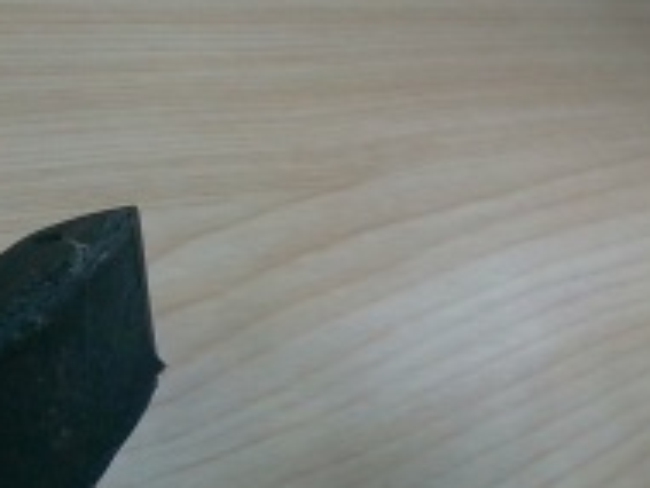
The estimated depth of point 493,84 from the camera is 21.3 cm.
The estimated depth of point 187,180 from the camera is 17.3 cm.
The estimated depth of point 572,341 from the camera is 16.1 cm.
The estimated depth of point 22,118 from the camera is 17.6 cm.
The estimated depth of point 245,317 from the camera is 15.3 cm.
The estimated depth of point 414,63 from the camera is 21.3 cm.
